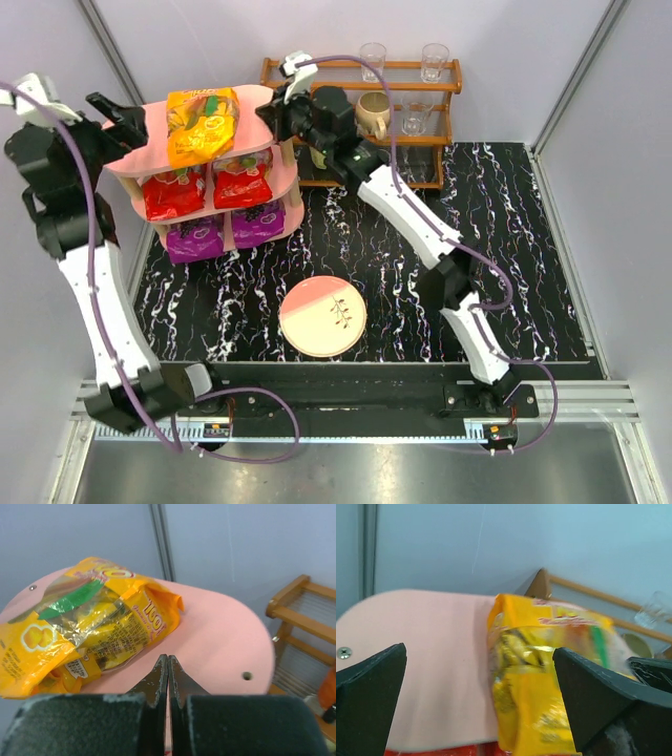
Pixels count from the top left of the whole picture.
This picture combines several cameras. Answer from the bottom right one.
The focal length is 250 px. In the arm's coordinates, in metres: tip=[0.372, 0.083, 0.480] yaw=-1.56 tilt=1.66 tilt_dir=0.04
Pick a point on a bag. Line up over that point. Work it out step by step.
Bag: pixel (542, 680)
Where the gripper would land: (442, 726)
Error right in the image ≈ 0.074 m
Error up in the image ≈ 0.029 m
Image right, in the arm's axes = (cos(yaw), sin(yaw)) = (cos(-1.56), sin(-1.56)) = (0.011, -1.000)
Image up, in the arm's axes = (-sin(yaw), cos(yaw)) = (1.000, 0.011)
Move = error right × image right + error up × image up = 0.074 × (0.011, -1.000) + 0.029 × (1.000, 0.011) = (0.030, -0.074) m
New position = tip + move = (0.372, 0.083) + (0.030, -0.074) = (0.402, 0.009) m
Distance to move = √(0.030² + (-0.074)²) = 0.080 m
Already lined up (within 0.02 m)? 0.080 ≥ 0.02, so no
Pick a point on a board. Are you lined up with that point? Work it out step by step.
Board: pixel (418, 667)
Where the gripper would land: (442, 726)
Error right in the image ≈ -0.031 m
Error up in the image ≈ 0.053 m
Image right, in the arm's axes = (cos(yaw), sin(yaw)) = (cos(-1.56), sin(-1.56)) = (0.011, -1.000)
Image up, in the arm's axes = (-sin(yaw), cos(yaw)) = (1.000, 0.011)
Move = error right × image right + error up × image up = -0.031 × (0.011, -1.000) + 0.053 × (1.000, 0.011) = (0.053, 0.032) m
New position = tip + move = (0.372, 0.083) + (0.053, 0.032) = (0.425, 0.115) m
Distance to move = √(0.053² + 0.032²) = 0.062 m
Lined up (within 0.02 m)? 0.062 ≥ 0.02, so no
